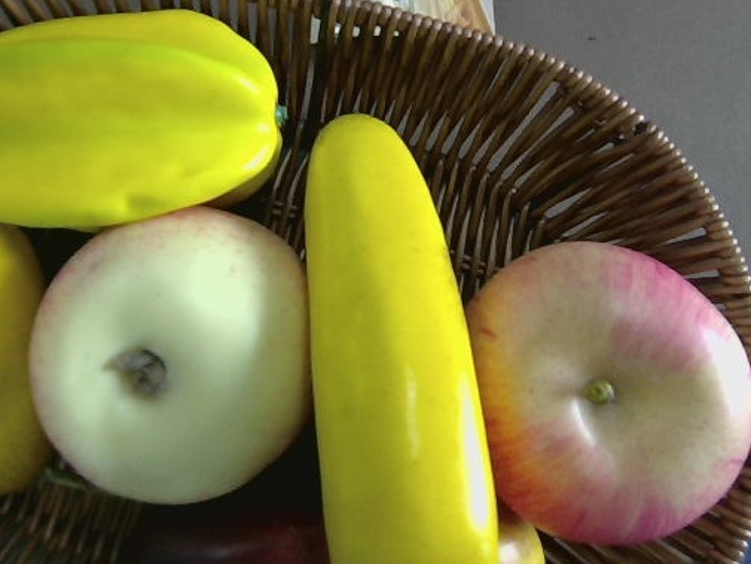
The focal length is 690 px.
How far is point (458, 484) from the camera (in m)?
0.147
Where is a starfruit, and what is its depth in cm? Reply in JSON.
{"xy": [116, 118], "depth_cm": 18.0}
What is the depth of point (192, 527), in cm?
18.4
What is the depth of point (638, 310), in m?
0.172
